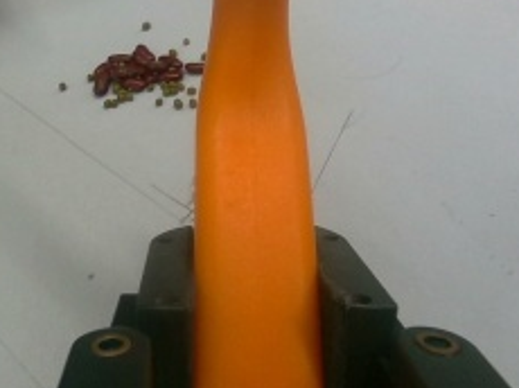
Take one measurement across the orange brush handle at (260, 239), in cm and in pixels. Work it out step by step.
Real size ≈ 2.1 cm
Endpoints: (197, 239), (312, 239)
Size in pixels = 312 - 197 = 115 px
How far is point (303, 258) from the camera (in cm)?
8.7
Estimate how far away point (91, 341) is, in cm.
7.2
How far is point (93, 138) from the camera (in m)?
0.27
